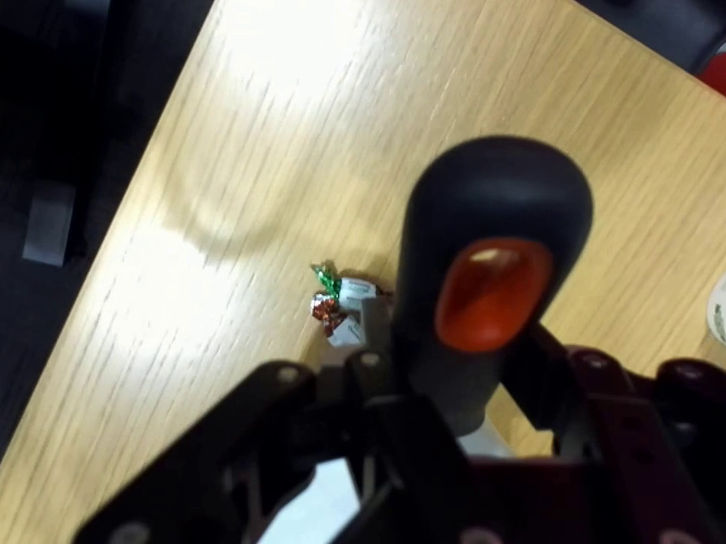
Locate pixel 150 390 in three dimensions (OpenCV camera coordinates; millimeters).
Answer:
(-134, 75, 346)

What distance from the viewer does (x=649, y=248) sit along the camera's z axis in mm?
371

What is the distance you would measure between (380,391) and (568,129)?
28.8 cm

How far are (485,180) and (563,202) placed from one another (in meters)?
0.01

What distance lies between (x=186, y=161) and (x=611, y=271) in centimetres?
27.8

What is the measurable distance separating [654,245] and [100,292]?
35.3cm

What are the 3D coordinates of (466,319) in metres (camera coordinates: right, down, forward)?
(0.022, 0.011, 0.123)

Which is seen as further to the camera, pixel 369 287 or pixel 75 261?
pixel 75 261

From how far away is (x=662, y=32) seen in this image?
647mm

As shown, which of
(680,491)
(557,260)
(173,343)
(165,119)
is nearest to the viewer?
(680,491)

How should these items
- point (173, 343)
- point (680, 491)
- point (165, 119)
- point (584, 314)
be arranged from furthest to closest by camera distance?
point (584, 314) > point (173, 343) > point (165, 119) > point (680, 491)

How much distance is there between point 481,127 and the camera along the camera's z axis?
0.34m

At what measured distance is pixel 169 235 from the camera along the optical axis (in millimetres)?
329

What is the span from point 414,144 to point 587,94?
0.11m

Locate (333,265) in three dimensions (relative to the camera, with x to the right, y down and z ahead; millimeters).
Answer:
(-19, -4, 346)

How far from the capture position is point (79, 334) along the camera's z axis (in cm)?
33.2

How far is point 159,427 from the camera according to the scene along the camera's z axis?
1.149 ft

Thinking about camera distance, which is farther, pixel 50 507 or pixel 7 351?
pixel 7 351

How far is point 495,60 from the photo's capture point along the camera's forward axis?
334 mm

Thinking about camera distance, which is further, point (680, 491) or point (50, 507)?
point (50, 507)

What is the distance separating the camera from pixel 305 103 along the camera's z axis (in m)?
0.33

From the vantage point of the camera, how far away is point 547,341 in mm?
140

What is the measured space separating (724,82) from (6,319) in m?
1.38
